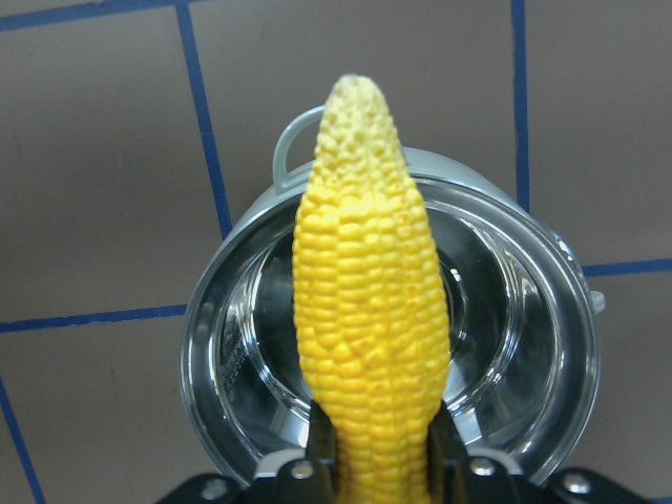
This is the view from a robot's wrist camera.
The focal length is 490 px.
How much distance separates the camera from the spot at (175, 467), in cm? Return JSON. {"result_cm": 45.8}
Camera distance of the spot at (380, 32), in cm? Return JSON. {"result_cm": 34.9}
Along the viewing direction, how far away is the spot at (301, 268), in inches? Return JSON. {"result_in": 5.1}
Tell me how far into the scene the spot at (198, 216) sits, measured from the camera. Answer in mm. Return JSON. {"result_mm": 391}
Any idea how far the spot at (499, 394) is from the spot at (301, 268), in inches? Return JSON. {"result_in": 10.3}
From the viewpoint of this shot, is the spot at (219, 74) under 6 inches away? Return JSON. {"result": false}
